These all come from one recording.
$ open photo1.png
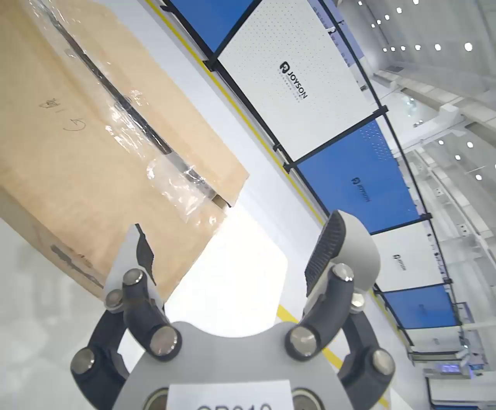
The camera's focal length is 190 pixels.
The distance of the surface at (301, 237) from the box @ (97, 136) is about 2025 millimeters.
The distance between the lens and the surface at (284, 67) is 1833 millimeters.
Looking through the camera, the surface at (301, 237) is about 2002 millimeters away.
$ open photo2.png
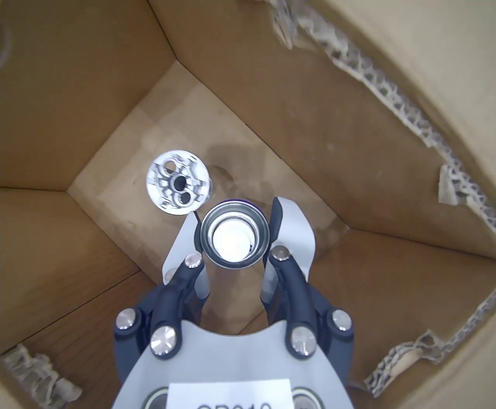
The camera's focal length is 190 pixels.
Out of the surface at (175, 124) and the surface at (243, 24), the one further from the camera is the surface at (175, 124).
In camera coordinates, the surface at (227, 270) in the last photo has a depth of 233 millimeters.
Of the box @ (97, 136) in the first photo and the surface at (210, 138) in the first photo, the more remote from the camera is the surface at (210, 138) in the first photo.
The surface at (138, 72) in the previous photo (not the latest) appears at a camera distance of 219 millimeters.
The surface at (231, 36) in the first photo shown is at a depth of 1795 millimeters.
